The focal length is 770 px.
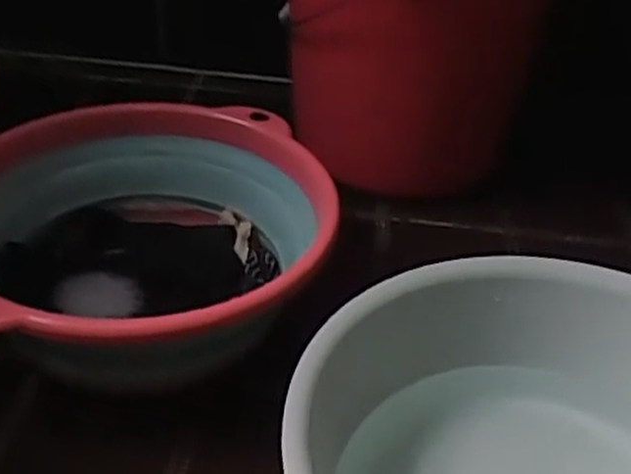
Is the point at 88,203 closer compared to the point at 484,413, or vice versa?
the point at 484,413

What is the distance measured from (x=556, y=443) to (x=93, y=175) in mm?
534

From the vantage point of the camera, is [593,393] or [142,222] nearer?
[593,393]

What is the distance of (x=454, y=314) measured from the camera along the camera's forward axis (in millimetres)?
638

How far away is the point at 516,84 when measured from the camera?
1069mm

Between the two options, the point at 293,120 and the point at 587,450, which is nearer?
the point at 587,450

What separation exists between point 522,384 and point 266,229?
0.316m

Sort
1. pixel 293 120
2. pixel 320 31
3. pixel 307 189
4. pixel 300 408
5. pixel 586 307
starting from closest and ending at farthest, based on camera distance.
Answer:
1. pixel 300 408
2. pixel 586 307
3. pixel 307 189
4. pixel 320 31
5. pixel 293 120

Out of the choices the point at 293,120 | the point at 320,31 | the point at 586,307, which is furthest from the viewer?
the point at 293,120

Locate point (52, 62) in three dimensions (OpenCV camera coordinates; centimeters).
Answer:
(-42.4, -28.1, 123.2)

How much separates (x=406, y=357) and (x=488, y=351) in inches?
2.77

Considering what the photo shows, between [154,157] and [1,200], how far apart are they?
164 millimetres

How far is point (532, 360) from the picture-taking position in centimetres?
65.8

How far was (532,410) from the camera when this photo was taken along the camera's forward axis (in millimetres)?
661

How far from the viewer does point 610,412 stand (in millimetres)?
644

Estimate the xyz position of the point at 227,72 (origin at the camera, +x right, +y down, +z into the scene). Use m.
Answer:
(-0.144, -0.268, 1.258)

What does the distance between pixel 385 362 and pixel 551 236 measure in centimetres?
39.2

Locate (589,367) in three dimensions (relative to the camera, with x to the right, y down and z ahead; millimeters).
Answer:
(228, 109, 647)

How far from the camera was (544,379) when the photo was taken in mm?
660

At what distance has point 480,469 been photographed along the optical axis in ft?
2.186

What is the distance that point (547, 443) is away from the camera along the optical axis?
2.160 ft

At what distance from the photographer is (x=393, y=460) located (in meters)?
0.664

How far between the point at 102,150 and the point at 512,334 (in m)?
0.468
